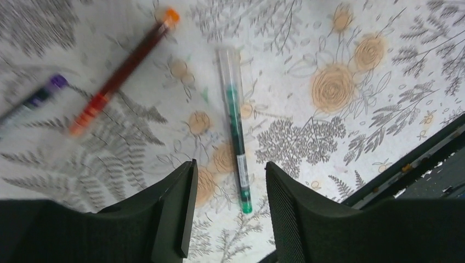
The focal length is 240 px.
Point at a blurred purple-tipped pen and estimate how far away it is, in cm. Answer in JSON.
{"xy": [33, 98], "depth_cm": 15.5}
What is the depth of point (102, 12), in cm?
15.5
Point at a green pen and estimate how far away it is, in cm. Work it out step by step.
Position in the image: (236, 137)
Endpoints: (228, 49), (245, 213)
Span in the image = √((245 − 228)² + (213 − 49)²) = 165 px
True span ≈ 14.3 cm
Depth = focal length × true span / span in the image = 240 × 14.3 / 165 = 20.8 cm
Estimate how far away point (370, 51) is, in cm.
19.7
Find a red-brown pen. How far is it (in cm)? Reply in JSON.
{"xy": [117, 71], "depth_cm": 16.4}
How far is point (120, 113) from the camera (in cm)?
17.6
